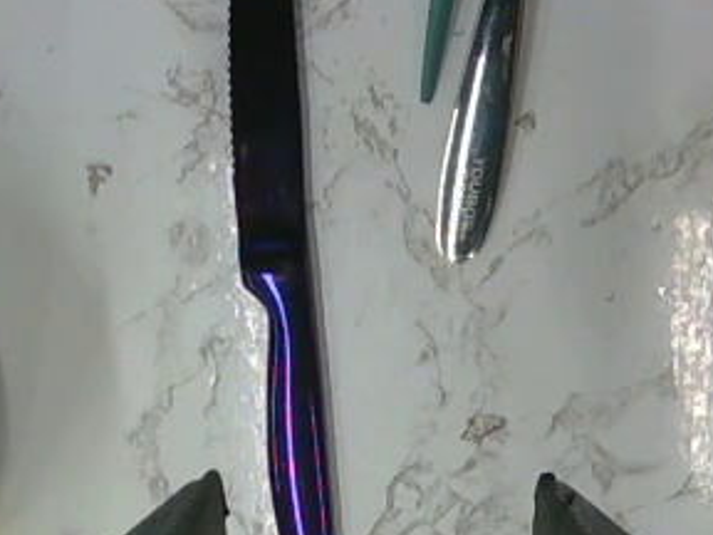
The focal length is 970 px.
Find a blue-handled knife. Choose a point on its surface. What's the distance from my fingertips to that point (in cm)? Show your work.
Where the fingertips would meet: at (376, 504), depth ≈ 14.9 cm
Blue-handled knife: at (263, 55), depth ≈ 24.8 cm
Forward = object depth − fingertip depth = 24.8 − 14.9 = 9.9 cm
Right of the fingertips ≈ -3.0 cm
Down from the fingertips ≈ -10.1 cm
Total distance = √(forward² + right² + down²) = √(9.9² + (-3.0)² + (-10.1)²) = 14.5 cm
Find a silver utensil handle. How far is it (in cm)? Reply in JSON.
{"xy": [483, 107], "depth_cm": 24.2}
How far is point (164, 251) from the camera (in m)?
0.271
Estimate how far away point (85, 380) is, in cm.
28.8
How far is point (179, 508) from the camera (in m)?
0.133
